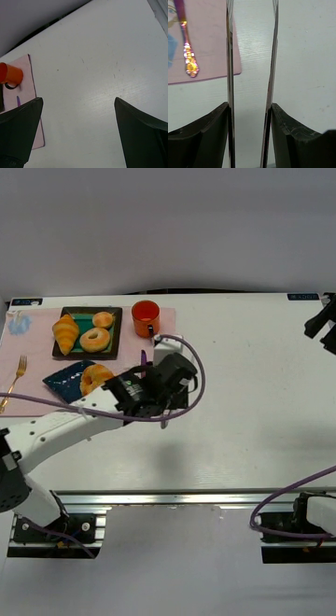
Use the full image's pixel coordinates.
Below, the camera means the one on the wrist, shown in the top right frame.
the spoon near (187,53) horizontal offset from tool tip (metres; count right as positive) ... -0.134
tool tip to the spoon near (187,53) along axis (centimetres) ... 16.6
